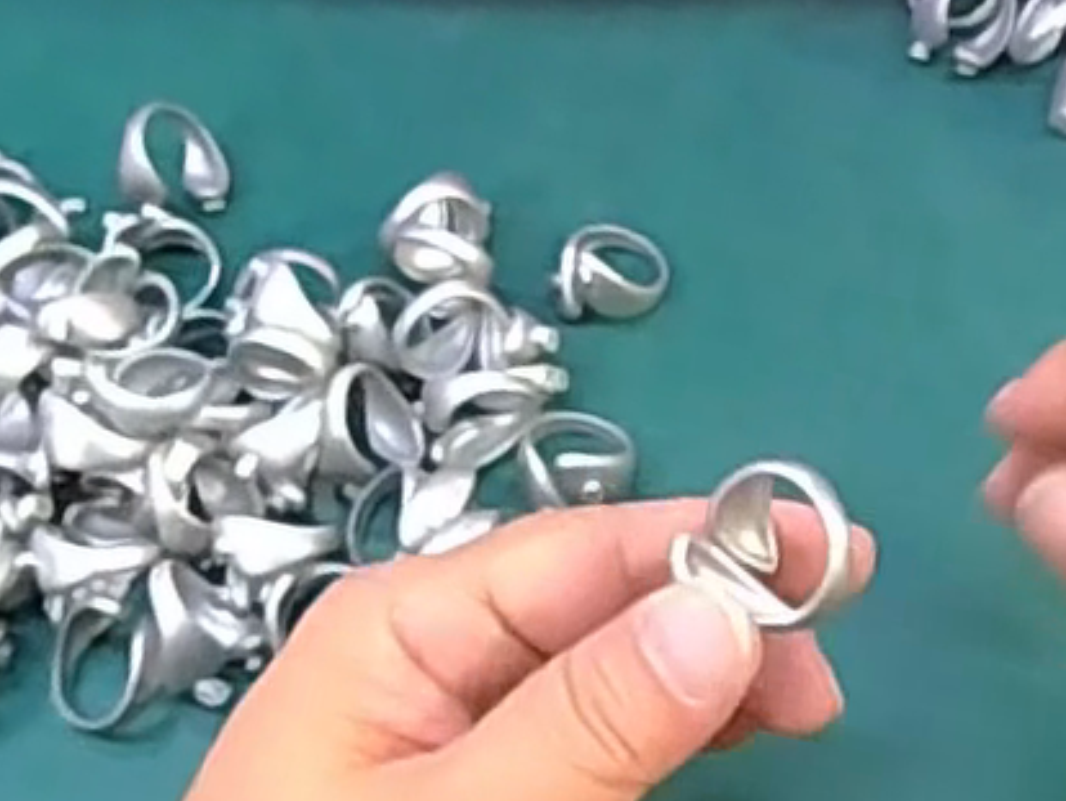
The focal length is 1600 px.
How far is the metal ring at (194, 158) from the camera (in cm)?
39.5
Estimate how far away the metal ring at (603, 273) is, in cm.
37.2
